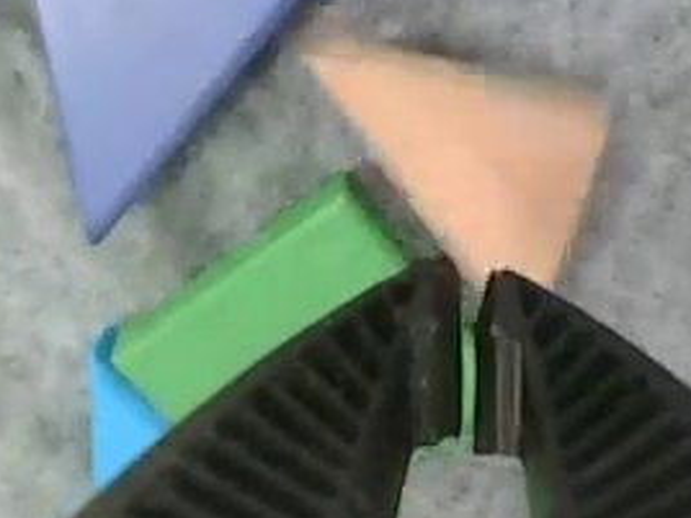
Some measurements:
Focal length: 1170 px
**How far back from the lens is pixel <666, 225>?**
14.9 cm

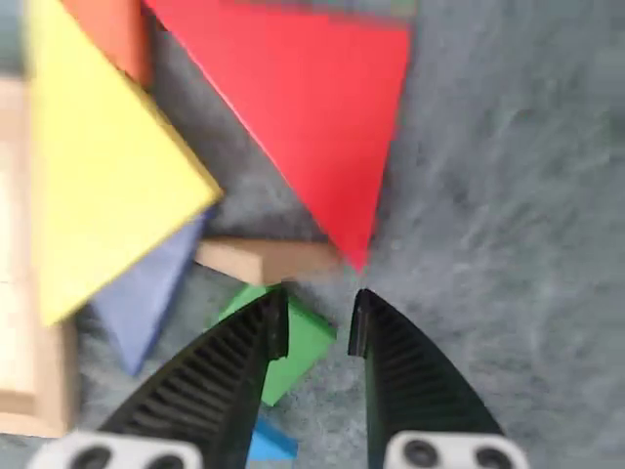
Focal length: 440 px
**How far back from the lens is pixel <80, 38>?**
11.6 cm

